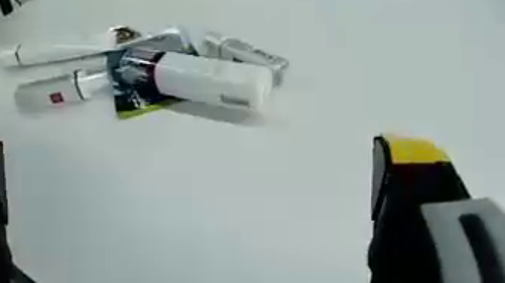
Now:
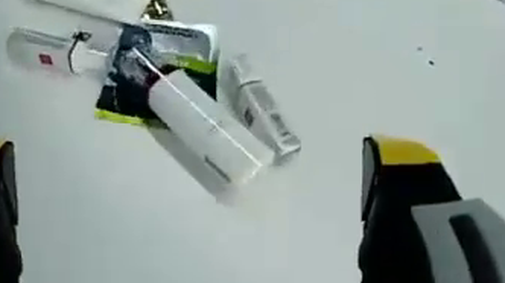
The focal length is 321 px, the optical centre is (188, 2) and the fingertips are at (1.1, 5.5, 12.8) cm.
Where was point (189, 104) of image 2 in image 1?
[189, 72]
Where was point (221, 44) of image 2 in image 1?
[189, 35]
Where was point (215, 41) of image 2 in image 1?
[184, 35]
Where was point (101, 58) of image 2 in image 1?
[102, 78]
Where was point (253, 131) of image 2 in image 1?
[247, 63]
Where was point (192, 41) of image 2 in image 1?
[166, 42]
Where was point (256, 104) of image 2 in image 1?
[237, 51]
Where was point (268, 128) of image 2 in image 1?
[255, 59]
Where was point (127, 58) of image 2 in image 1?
[122, 71]
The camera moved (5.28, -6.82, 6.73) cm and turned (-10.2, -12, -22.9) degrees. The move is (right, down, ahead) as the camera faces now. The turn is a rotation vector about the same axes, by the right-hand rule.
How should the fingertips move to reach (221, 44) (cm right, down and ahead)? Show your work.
Match in image 1: (189, 35)
Lens distortion: small
Corrected for the turn = (189, 35) rotated by (10.2, 12, 22.9) degrees = (254, -10)
Disparity in y = -10 − 44 = -54 px
Pixels from centre = -10 − 2 = -12 px
Depth = (focal length × move down − pixels from centre × move ahead) ÷ disparity = (321 × (-6.82) − (-12) × 6.73) ÷ (-54) = (-2189.22 − (-80.76)) ÷ (-54) = -2108.46 ÷ (-54) = 39.0 cm
Right of the camera ≈ 4.0 cm
Down from the camera ≈ 5.3 cm
From the fingertips = (right, down, depth) − fingertips = (4.0, 5.3, 39.0) − (1.1, 5.5, 12.8) = (2.9, -0.2, 26.2) cm
Would closing now pinch that exact spot? no
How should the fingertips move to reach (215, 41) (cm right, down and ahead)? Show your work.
Match in image 1: (184, 35)
Lens distortion: small
Corrected for the turn = (184, 35) rotated by (10.2, 12, 22.9) degrees = (249, -12)
Disparity in y = -12 − 41 = -53 px
Pixels from centre = -12 − 2 = -14 px
Depth = (focal length × move down − pixels from centre × move ahead) ÷ disparity = (321 × (-6.82) − (-14) × 6.73) ÷ (-53) = (-2189.22 − (-94.22)) ÷ (-53) = -2095 ÷ (-53) = 39.5 cm
Right of the camera ≈ 3.3 cm
Down from the camera ≈ 5.0 cm
From the fingertips = (right, down, depth) − fingertips = (3.3, 5.0, 39.5) − (1.1, 5.5, 12.8) = (2.2, -0.5, 26.7) cm
Would closing now pinch that exact spot? no
